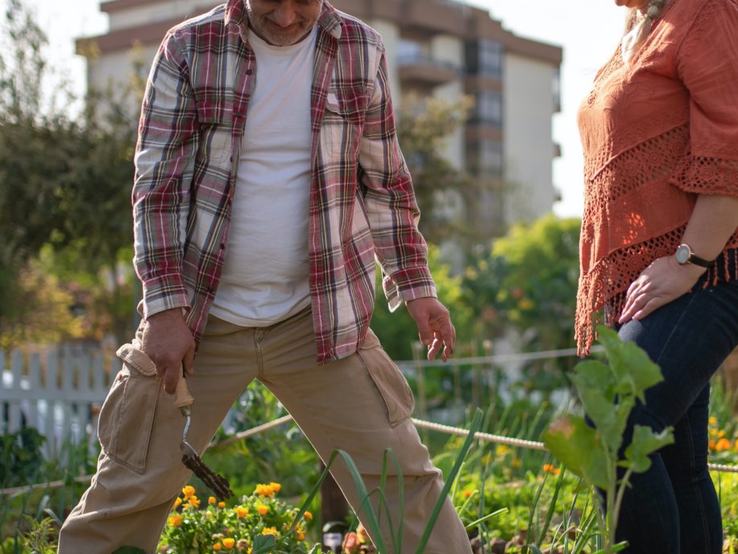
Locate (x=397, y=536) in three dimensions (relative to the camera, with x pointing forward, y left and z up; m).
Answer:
(2.03, -0.05, -0.48)

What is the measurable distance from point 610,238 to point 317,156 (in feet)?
2.14

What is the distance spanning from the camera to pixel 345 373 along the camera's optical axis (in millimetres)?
2337

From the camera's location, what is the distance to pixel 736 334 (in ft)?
6.58

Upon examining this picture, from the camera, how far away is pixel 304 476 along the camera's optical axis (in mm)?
5012

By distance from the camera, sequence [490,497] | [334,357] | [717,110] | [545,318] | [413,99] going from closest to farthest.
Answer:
[717,110], [334,357], [490,497], [545,318], [413,99]

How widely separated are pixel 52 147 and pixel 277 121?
17.2m

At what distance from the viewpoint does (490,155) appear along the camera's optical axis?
42.8 metres

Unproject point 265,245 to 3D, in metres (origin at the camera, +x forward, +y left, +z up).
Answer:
(2.37, 0.21, 0.06)

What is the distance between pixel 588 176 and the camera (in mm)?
2243

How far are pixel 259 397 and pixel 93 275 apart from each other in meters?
15.7

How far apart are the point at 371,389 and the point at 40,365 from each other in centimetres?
745

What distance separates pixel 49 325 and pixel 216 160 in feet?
78.7

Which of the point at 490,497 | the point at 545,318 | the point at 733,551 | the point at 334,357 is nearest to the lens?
the point at 334,357

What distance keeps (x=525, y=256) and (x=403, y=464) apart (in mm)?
17409

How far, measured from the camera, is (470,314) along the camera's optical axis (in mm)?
12902

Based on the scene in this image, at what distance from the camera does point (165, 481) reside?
7.62 ft

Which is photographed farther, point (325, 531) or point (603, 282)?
point (325, 531)

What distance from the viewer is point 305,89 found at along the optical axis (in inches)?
95.2

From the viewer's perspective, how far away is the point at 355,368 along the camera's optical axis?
2.34 meters

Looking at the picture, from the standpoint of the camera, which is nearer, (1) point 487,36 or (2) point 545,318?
(2) point 545,318

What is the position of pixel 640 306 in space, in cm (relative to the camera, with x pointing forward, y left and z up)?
(199, -49, -5)

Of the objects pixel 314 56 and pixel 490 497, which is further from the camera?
pixel 490 497
